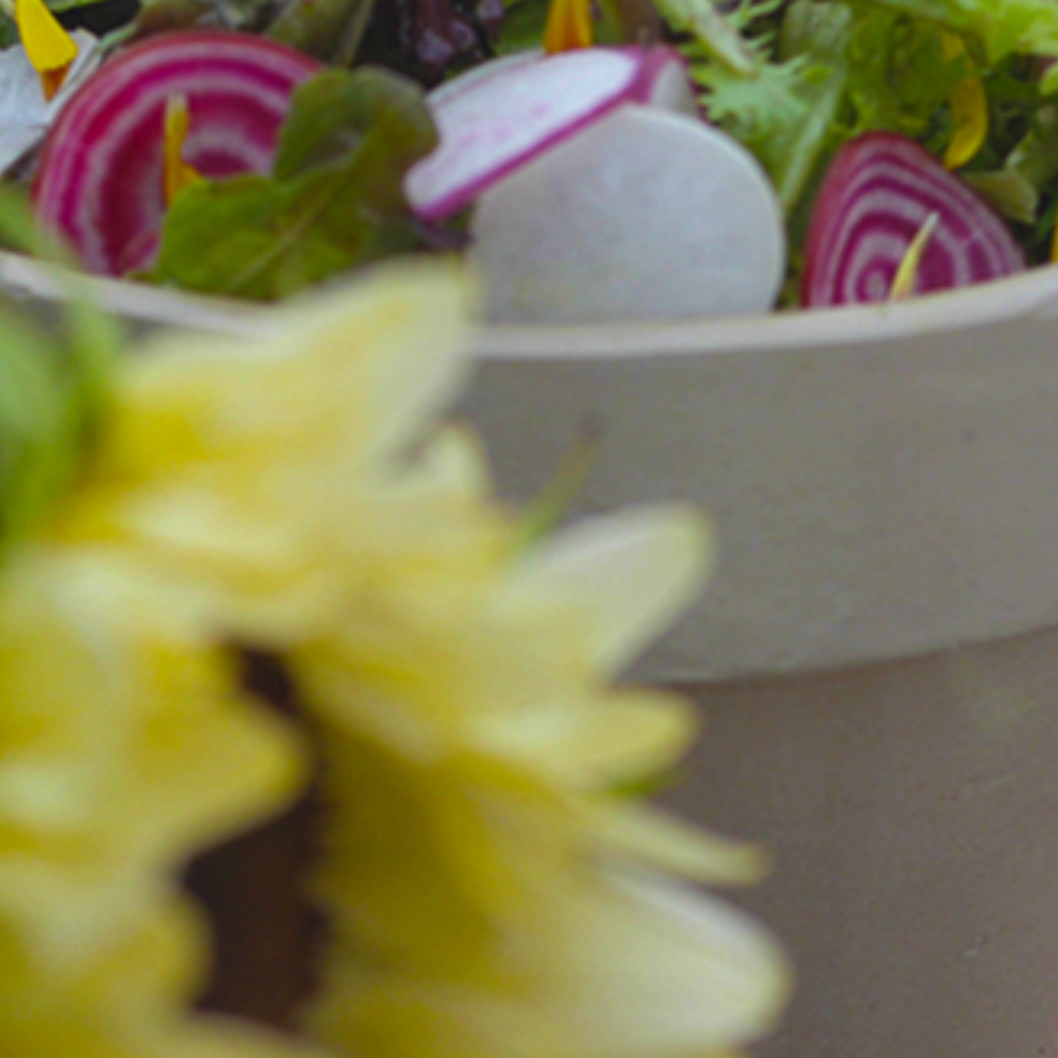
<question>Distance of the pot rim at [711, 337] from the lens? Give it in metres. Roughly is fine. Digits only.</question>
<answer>0.47</answer>
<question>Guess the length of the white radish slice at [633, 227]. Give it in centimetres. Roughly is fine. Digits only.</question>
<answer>4</answer>
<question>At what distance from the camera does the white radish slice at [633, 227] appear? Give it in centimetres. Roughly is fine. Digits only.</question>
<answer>49</answer>
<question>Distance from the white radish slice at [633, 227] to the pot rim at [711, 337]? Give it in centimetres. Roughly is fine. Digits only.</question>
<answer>3</answer>
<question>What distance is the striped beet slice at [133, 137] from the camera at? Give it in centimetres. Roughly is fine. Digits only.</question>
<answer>51</answer>
